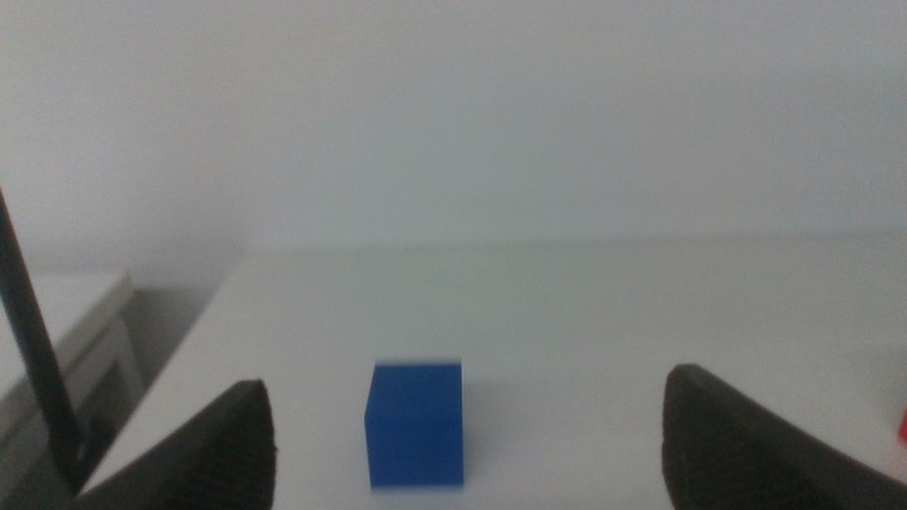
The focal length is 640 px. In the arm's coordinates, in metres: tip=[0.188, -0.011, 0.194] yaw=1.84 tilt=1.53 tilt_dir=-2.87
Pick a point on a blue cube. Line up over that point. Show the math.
Blue cube: at (415, 424)
Spot straight below the gripper: below the image
Gap right in the image ≈ -0.025 m
Gap up in the image ≈ 0.162 m
Image right, in the arm's axes = (cos(yaw), sin(yaw)) = (cos(1.84), sin(1.84)) = (-0.266, 0.964)
Image up, in the arm's axes = (-sin(yaw), cos(yaw)) = (-0.964, -0.266)
Move = gap right × image right + gap up × image up = -0.025 × (-0.266, 0.964) + 0.162 × (-0.964, -0.266) = (-0.150, -0.067) m
New position = tip + move = (0.188, -0.011) + (-0.150, -0.067) = (0.038, -0.078) m
Distance to move = √((-0.150)² + (-0.067)²) = 0.164 m
Lined up before moving (within 0.02 m)? 0.164 ≥ 0.02, so no
